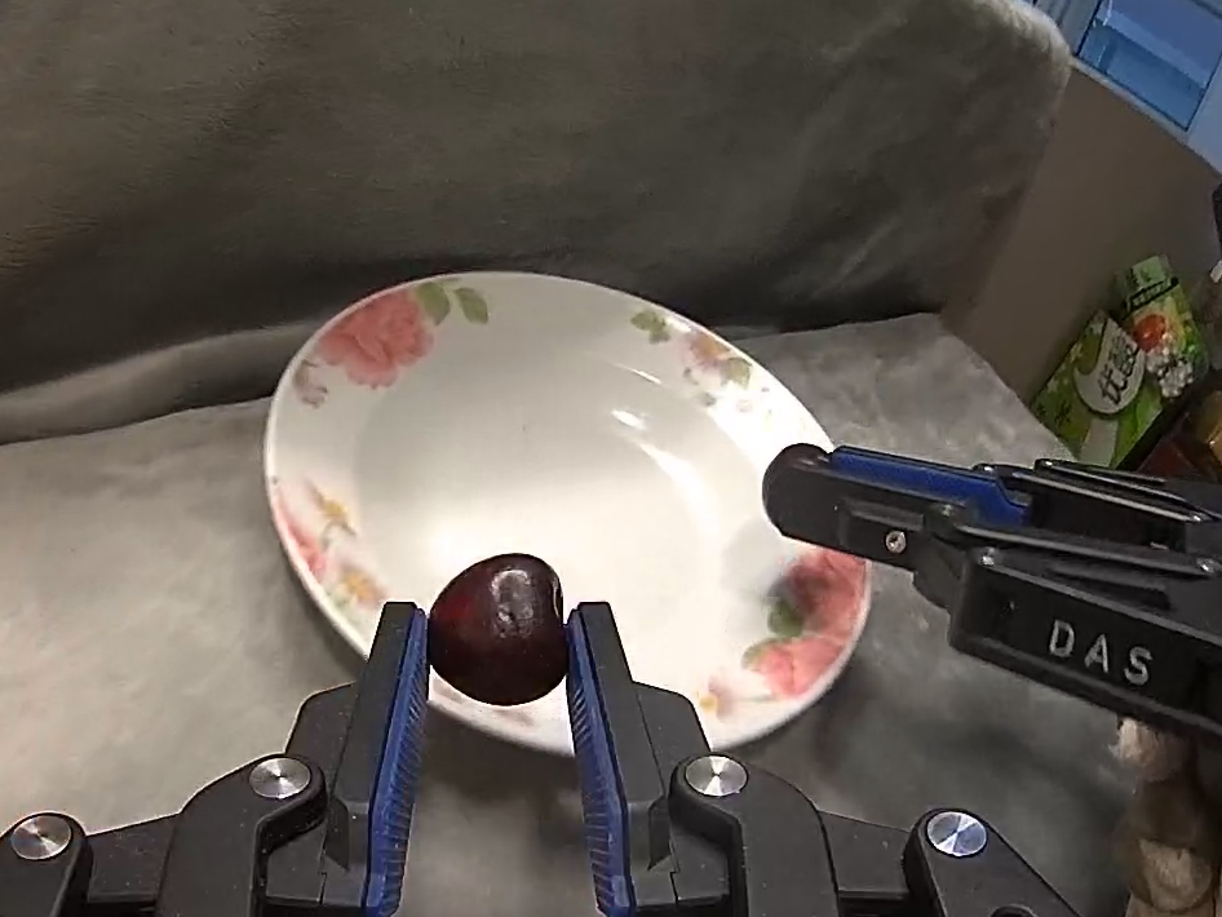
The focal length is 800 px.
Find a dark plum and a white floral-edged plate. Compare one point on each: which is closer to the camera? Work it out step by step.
Dark plum: at (495, 627), depth ≈ 11.3 cm
White floral-edged plate: at (451, 422), depth ≈ 25.3 cm
Compare the depths: 11.3 < 25.3
Closer: dark plum
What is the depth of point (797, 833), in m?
0.065
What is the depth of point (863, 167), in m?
0.315
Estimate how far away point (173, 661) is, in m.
0.178
